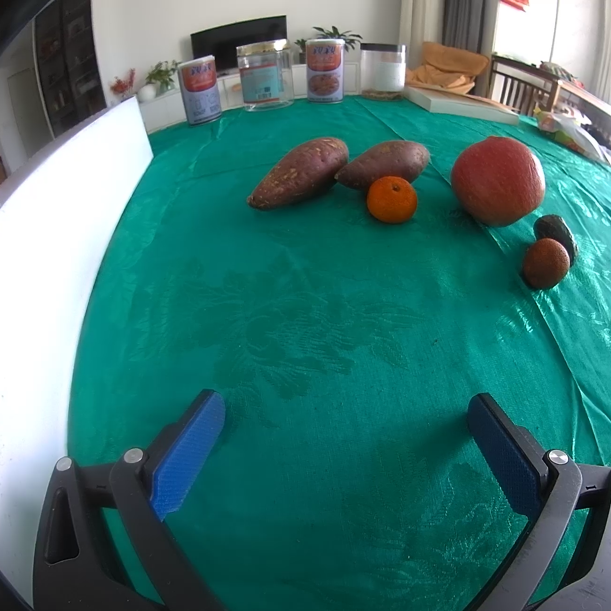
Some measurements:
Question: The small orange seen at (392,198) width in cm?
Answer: 3.2 cm or so.

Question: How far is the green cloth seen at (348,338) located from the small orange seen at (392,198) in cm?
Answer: Looks like 9.3 cm.

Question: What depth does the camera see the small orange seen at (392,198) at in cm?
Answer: It's about 16.8 cm away.

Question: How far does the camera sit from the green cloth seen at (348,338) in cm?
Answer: Roughly 13.3 cm.

